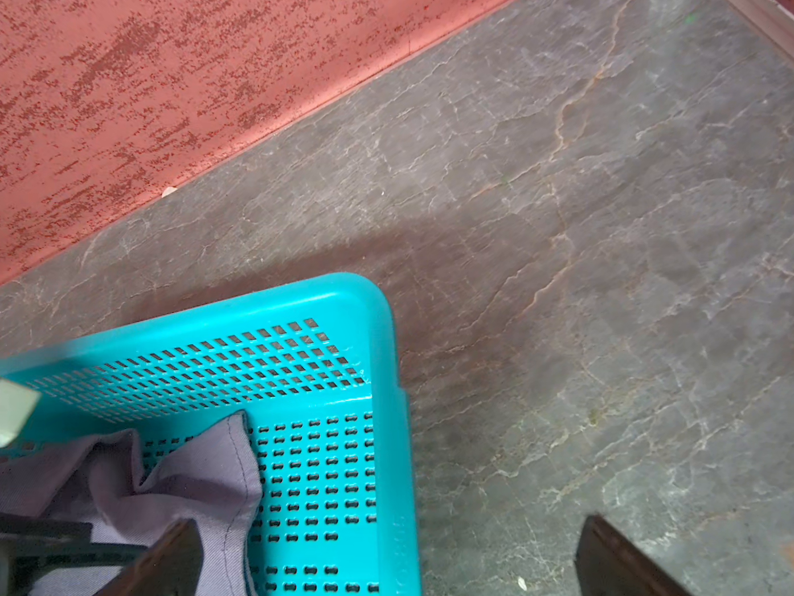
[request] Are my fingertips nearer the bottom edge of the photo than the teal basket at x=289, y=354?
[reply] yes
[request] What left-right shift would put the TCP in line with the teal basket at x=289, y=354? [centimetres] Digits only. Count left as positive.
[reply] 6.3
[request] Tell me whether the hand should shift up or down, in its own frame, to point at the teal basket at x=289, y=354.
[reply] down
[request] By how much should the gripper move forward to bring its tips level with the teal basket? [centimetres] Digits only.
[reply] 15.2
